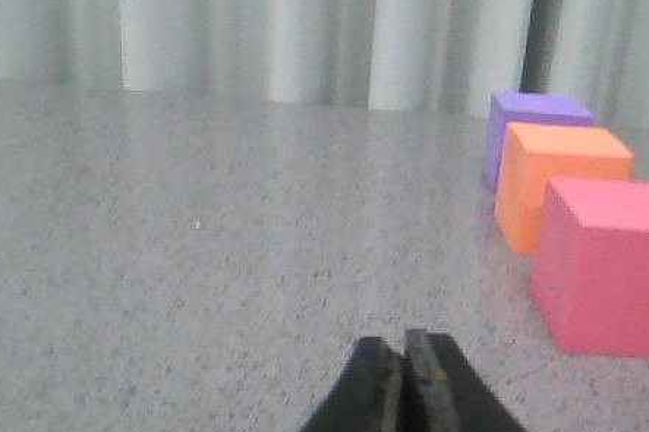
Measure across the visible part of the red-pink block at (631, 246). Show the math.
True size: about 7.9 cm
Endpoints: (623, 354), (637, 182)
Apparent size = sqrt((637 - 623)^2 + (354 - 182)^2) = 173 px
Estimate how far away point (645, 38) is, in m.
0.725
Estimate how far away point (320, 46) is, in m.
0.705
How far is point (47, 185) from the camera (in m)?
0.437
